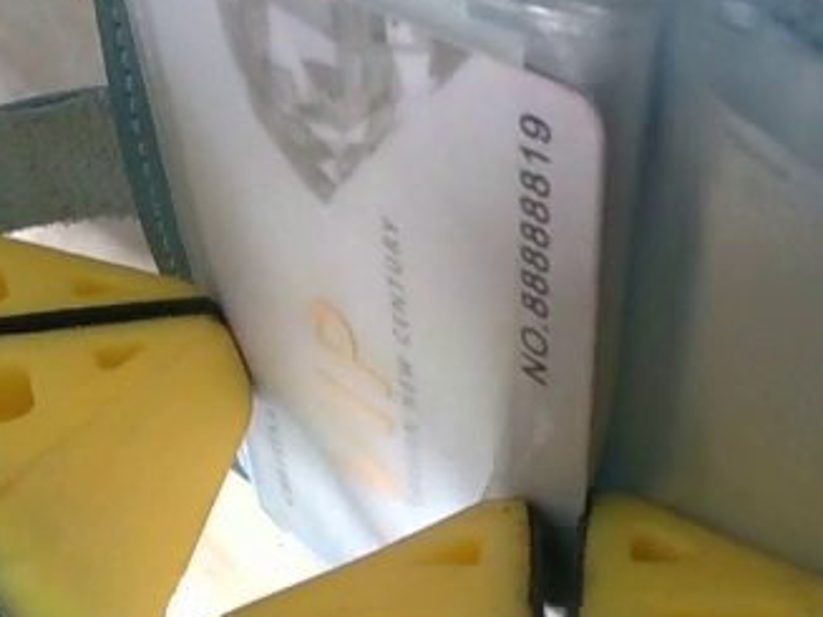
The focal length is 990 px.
What's the range from the camera to the white credit card at (416,240)?
A. 8.3 centimetres B. 3.9 centimetres
A
Tell me the sideways offset of the white credit card at (416,240) relative to the end effector. (in centimeters)
left 1.2 centimetres
In the end effector frame, what up/down move lines me up with the white credit card at (416,240)?
A. up 3.1 centimetres B. down 3.1 centimetres
A
